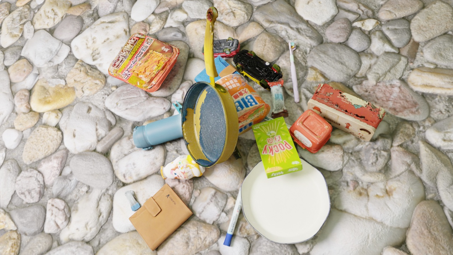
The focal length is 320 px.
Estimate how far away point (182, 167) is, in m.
0.799
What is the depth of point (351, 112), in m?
0.757
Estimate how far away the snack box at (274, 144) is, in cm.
78.8
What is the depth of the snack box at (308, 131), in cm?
79.2
